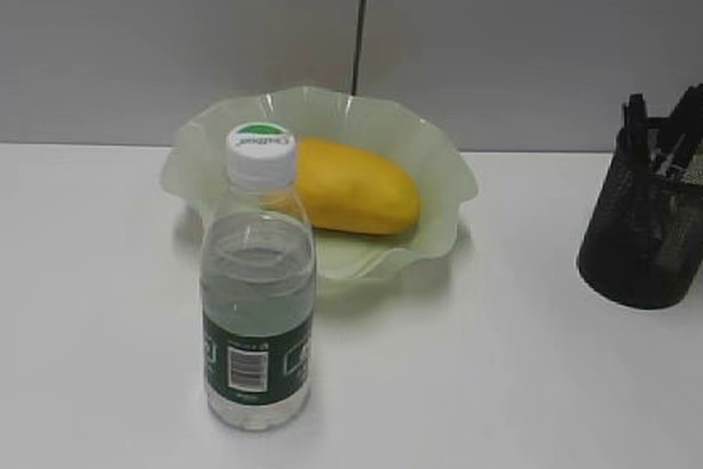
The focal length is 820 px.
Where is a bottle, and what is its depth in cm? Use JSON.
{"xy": [260, 267], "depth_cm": 39.3}
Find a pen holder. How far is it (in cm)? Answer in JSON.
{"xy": [653, 223], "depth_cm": 52.3}
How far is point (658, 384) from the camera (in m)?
0.516
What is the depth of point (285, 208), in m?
0.386
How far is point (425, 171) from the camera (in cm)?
60.5
